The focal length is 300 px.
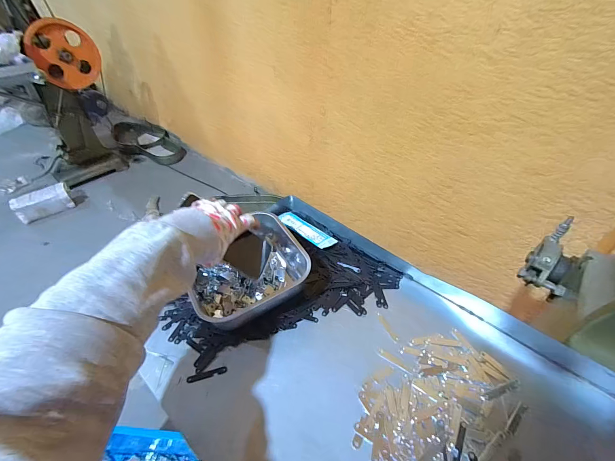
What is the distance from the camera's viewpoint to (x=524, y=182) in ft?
3.278

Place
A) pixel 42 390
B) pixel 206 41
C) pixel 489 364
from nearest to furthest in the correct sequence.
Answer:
pixel 42 390 < pixel 489 364 < pixel 206 41

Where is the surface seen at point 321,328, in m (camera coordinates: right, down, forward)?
(0.022, 0.151, 0.458)

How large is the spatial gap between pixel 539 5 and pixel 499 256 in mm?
811

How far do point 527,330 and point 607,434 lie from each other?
132mm

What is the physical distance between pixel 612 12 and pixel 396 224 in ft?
3.058

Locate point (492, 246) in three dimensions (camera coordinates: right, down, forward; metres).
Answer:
(0.730, 0.062, 1.178)

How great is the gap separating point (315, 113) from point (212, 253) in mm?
1227

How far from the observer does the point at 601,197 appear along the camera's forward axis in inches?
34.73

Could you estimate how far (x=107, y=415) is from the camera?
9.11 inches

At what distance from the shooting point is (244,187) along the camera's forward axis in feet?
6.763

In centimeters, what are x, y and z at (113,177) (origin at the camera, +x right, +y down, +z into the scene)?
(-135.3, -36.9, 208.5)

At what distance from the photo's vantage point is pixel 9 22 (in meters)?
1.589

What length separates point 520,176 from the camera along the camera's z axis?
0.997 m

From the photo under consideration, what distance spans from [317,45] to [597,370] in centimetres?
133.8

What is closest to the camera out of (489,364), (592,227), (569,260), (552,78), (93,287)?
(93,287)

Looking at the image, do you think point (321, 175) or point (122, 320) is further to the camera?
point (321, 175)

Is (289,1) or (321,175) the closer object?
(289,1)

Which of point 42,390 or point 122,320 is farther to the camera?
point 122,320

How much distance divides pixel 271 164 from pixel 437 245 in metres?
1.123

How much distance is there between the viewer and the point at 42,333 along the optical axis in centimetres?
20.8

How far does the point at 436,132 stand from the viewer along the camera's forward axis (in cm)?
111.2

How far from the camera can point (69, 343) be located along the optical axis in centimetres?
21.0
